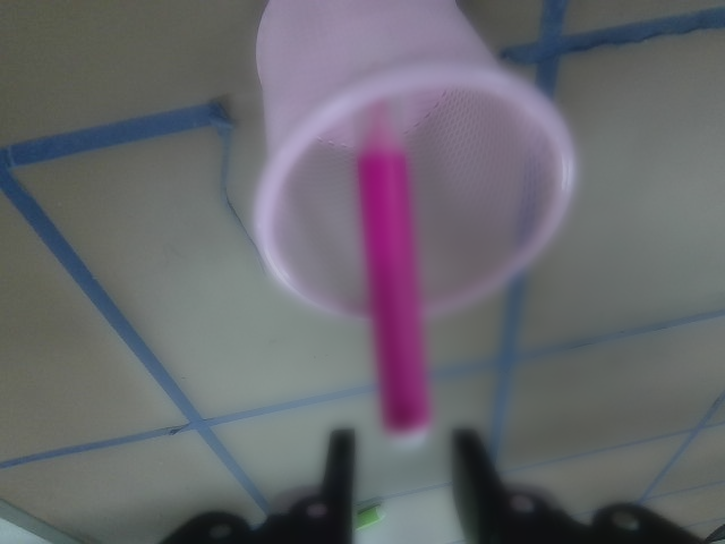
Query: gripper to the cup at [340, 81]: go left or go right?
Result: left
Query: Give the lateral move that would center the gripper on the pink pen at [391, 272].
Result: left: 0.5cm
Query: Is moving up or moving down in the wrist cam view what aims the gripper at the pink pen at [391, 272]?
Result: up
